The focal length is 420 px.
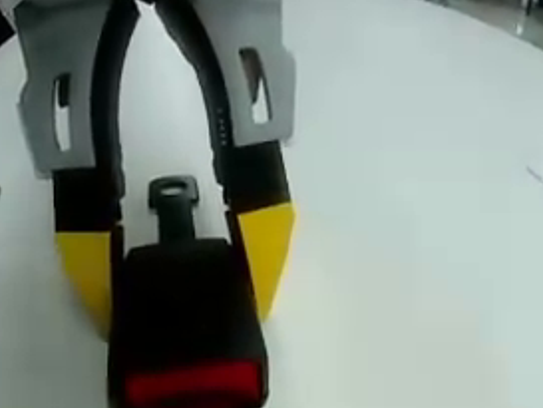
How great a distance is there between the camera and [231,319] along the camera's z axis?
134mm

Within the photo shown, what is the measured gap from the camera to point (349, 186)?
10.55 inches

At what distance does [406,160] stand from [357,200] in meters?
0.076

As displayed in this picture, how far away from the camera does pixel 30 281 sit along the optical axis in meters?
0.186

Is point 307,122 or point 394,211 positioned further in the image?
point 307,122

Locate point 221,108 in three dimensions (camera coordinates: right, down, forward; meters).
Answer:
(-0.016, -0.033, 0.143)

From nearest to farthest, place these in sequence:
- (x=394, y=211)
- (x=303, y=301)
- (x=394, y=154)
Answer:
(x=303, y=301), (x=394, y=211), (x=394, y=154)

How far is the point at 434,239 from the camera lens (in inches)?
9.06

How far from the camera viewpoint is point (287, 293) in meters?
0.189

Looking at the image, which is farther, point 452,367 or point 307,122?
point 307,122

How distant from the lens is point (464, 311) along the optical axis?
0.187 m

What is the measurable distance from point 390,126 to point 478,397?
249mm

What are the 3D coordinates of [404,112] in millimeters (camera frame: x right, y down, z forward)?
(125, -90, 378)

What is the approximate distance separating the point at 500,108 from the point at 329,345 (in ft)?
1.290

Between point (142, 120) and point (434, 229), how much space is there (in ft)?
0.796

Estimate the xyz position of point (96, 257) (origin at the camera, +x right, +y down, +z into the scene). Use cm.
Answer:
(-6.2, 1.8, 13.9)

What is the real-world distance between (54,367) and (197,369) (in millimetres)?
74

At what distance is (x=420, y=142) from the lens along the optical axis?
0.331 metres

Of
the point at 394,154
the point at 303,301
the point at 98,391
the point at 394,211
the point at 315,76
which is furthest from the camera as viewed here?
the point at 315,76

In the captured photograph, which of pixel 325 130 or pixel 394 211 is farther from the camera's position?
pixel 325 130

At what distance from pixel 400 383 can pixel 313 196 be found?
0.130 metres

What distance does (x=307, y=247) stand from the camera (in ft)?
0.709

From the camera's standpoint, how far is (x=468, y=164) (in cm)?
31.2
